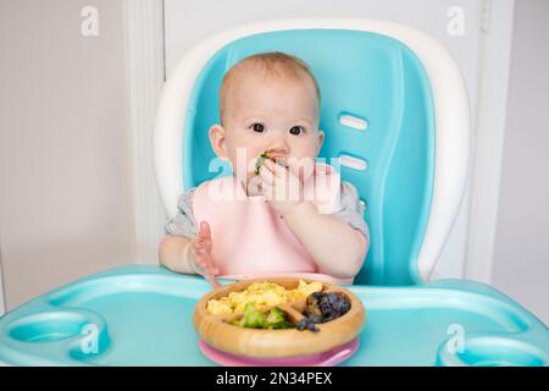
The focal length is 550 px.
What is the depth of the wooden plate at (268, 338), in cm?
46.6
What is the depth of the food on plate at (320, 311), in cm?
52.1
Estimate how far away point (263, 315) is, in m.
0.490
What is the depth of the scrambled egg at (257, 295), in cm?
54.5
